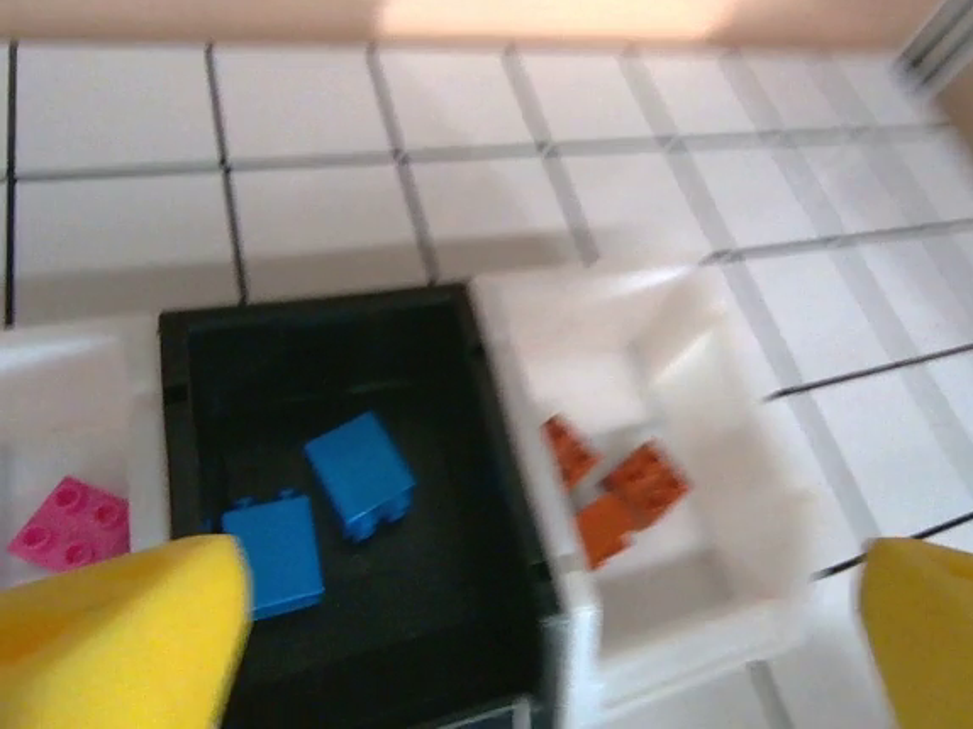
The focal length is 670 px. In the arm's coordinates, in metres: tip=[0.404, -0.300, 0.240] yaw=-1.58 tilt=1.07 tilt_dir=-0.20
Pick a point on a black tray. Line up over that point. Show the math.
Black tray: pixel (256, 375)
Spot straight below the gripper: (373, 691)
Error right in the image ≈ -0.068 m
Error up in the image ≈ 0.113 m
Image right, in the arm's axes = (cos(yaw), sin(yaw)) = (cos(-1.58), sin(-1.58)) = (-0.009, -1.000)
Image up, in the arm's axes = (-sin(yaw), cos(yaw)) = (1.000, -0.009)
Move = error right × image right + error up × image up = -0.068 × (-0.009, -1.000) + 0.113 × (1.000, -0.009) = (0.114, 0.067) m
Goal = tip + move = (0.404, -0.300) + (0.114, 0.067) = (0.518, -0.233) m
Distance to move = √(0.114² + 0.067²) = 0.132 m
Lined up already (within 0.02 m)? 0.132 ≥ 0.02, so no
